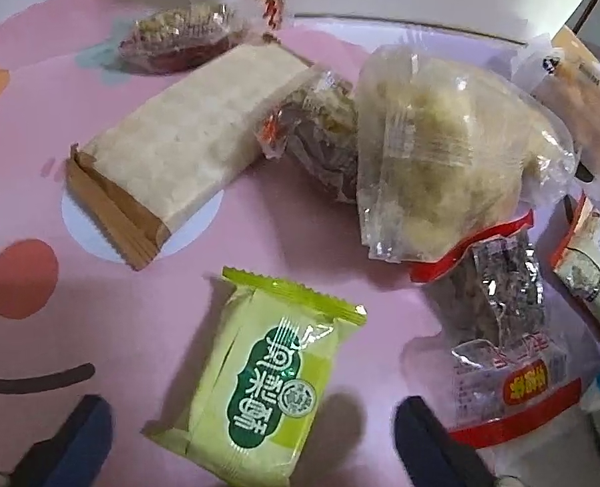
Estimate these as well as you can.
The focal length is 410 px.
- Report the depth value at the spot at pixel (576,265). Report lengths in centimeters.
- 16.2 cm
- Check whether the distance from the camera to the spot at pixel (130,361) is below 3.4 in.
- no
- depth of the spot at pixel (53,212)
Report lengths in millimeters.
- 147 mm
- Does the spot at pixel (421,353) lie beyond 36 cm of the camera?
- no
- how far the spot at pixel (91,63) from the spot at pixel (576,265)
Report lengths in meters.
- 0.268 m
